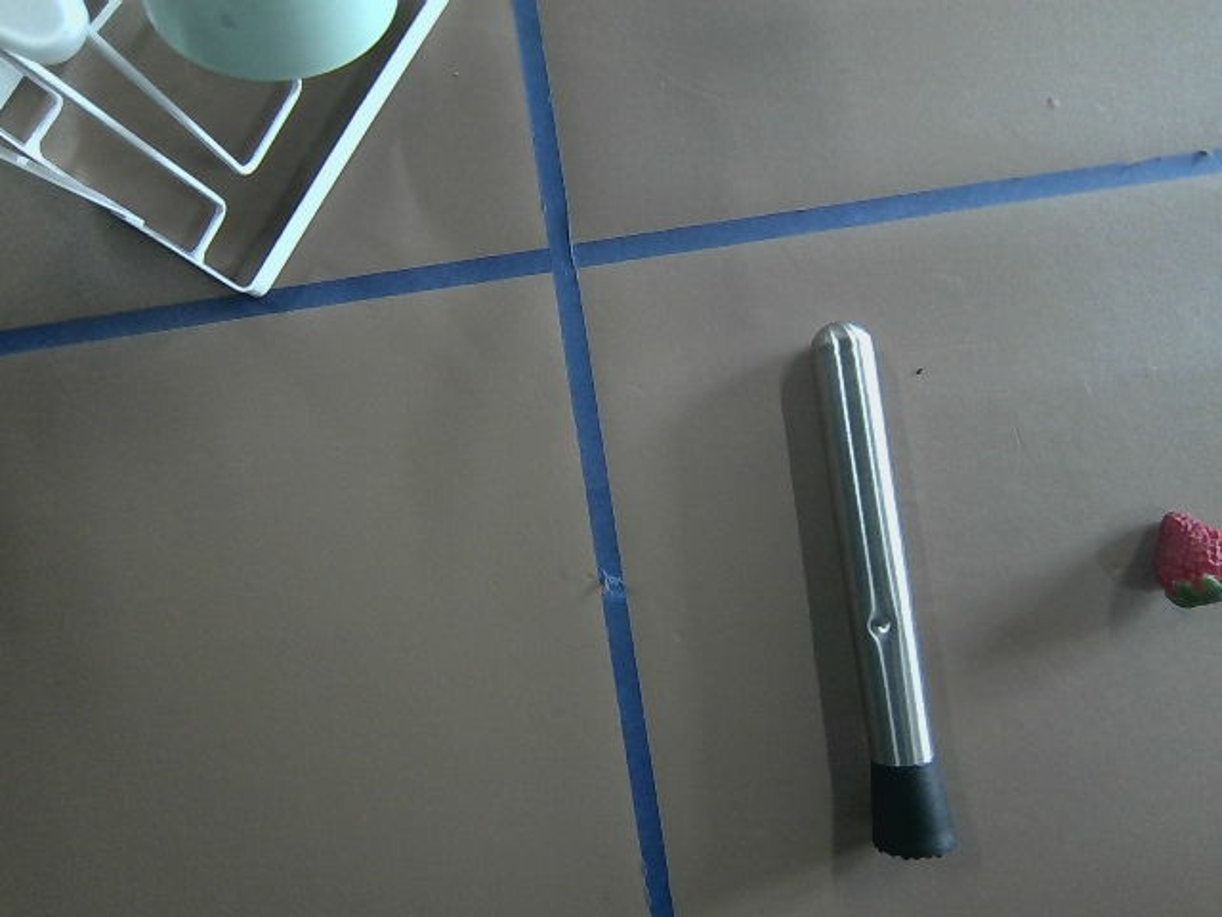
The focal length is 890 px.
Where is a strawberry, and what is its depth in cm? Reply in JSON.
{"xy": [1190, 545], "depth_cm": 34.3}
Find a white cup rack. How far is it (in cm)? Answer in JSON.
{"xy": [264, 272], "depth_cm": 35.0}
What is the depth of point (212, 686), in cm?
35.8
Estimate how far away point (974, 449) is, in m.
0.361
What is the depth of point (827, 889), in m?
0.362
